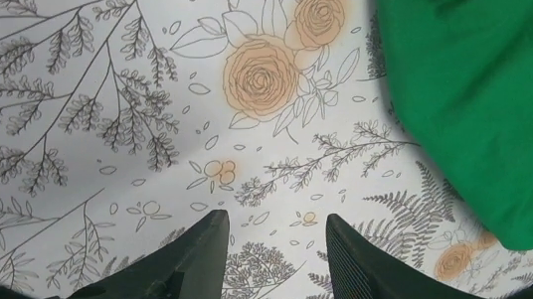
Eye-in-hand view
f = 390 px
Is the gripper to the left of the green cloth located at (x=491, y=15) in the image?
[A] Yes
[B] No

A

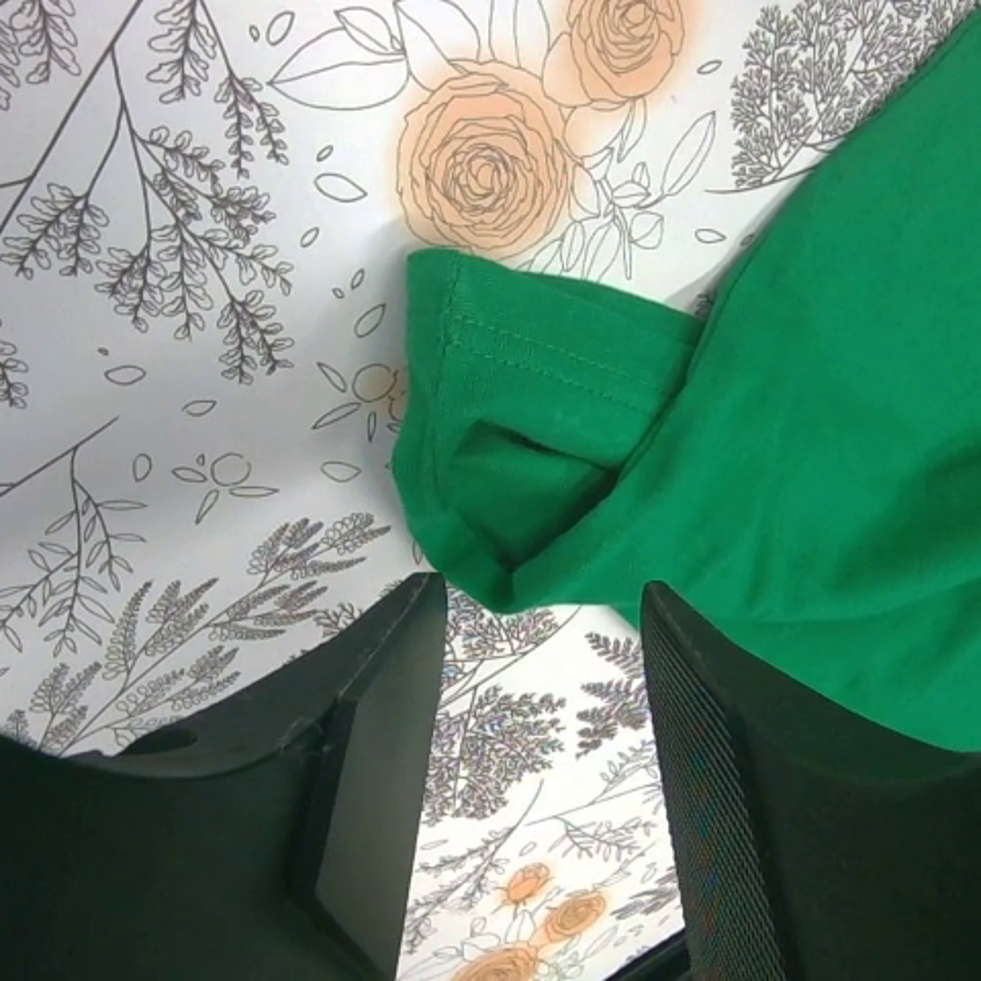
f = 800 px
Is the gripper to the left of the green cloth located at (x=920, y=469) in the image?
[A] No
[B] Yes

B

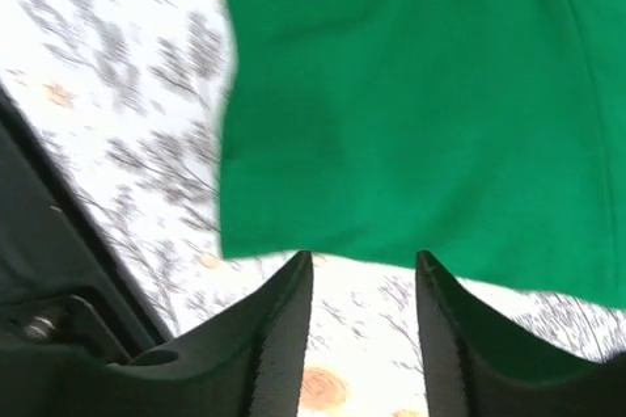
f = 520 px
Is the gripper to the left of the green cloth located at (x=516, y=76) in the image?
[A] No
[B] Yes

B

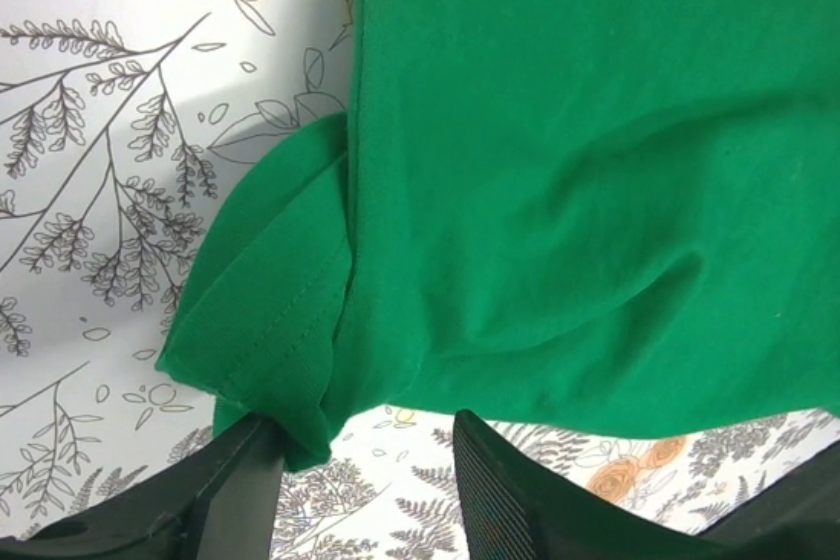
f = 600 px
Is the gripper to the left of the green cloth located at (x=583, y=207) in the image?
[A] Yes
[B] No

A

